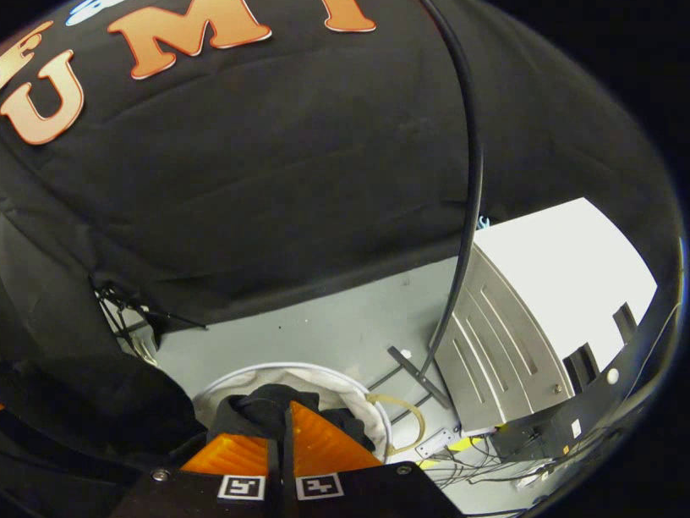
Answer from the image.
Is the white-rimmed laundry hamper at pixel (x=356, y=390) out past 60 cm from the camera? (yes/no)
No
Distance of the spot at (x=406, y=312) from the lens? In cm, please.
112.0 cm
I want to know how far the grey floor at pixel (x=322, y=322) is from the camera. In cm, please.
111.4 cm
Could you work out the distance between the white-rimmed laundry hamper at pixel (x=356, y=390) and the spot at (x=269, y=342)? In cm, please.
72.4 cm
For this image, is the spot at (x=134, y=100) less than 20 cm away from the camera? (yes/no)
No
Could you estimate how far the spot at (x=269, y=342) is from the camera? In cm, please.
107.0 cm
